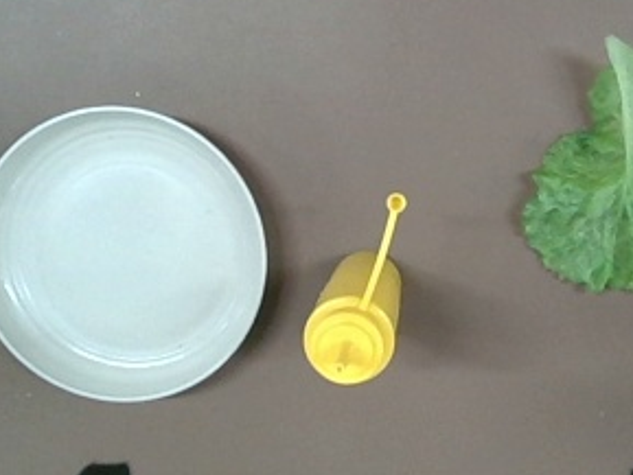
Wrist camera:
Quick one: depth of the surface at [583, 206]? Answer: 53.9 centimeters from the camera.
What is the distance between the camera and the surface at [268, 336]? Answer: That's 60.6 centimeters.
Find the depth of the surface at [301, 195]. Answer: 58.6 centimeters or so.
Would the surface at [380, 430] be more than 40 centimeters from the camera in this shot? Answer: Yes.
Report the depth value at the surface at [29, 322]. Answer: 61.6 centimeters from the camera.
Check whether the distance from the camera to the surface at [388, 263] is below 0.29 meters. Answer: No.
